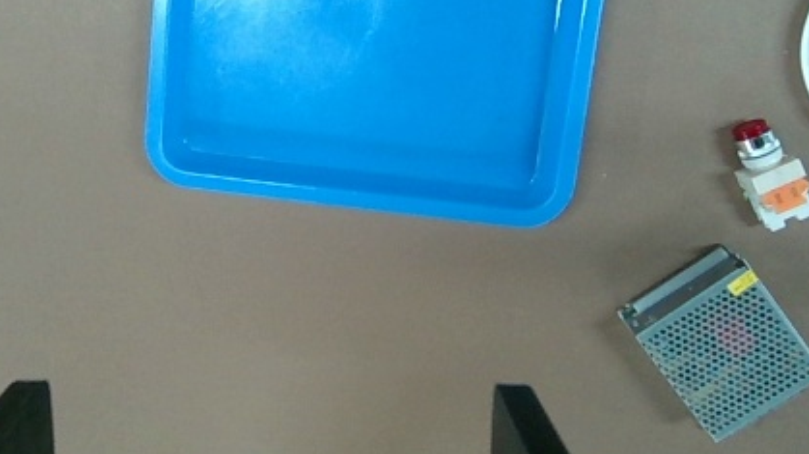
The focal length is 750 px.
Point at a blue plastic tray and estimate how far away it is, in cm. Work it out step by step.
Location: (379, 20)
Endpoints: (156, 15), (592, 51)
Apparent span = √((592 − 156)² + (51 − 15)²) = 437 px
Physical span ≈ 33.0 cm
Depth = focal length × physical span ÷ apparent span = 750 × 33.0 ÷ 437 = 56.6 cm
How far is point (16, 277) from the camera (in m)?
0.65
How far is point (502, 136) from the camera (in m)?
0.59
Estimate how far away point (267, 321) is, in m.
0.64
